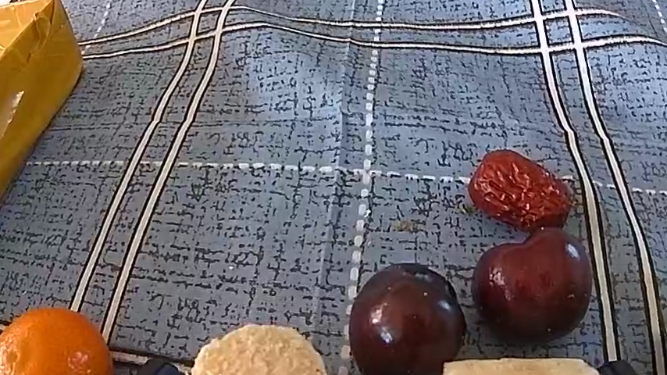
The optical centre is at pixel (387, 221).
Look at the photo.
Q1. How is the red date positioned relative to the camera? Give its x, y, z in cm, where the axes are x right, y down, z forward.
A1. (3.5, -0.9, 12.8)

